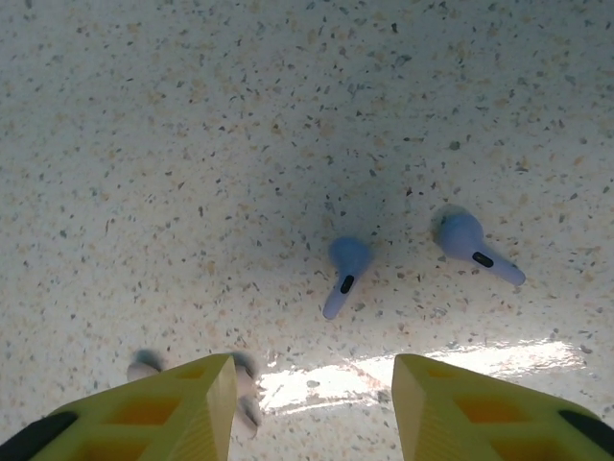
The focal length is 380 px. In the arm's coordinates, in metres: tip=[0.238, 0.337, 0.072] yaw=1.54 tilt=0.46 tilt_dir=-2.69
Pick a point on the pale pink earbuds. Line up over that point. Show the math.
Pale pink earbuds: at (144, 365)
Spot straight below the gripper: (346, 312)
Gap right in the picture ≈ -0.091 m
Gap up in the picture ≈ -0.028 m
Picture right, in the arm's axes = (cos(yaw), sin(yaw)) = (cos(1.54), sin(1.54)) = (0.031, 1.000)
Picture up, in the arm's axes = (-sin(yaw), cos(yaw)) = (-1.000, 0.031)
Move = gap right * picture right + gap up * picture up = -0.091 * (0.031, 1.000) + (-0.028) * (-1.000, 0.031) = (0.025, -0.092) m
New position = tip + move = (0.238, 0.337) + (0.025, -0.092) = (0.263, 0.245) m
Length of the move = sqrt(0.025^2 + (-0.092)^2) = 0.095 m
Already lined up (within 0.02 m)? 0.095 >= 0.02, so no
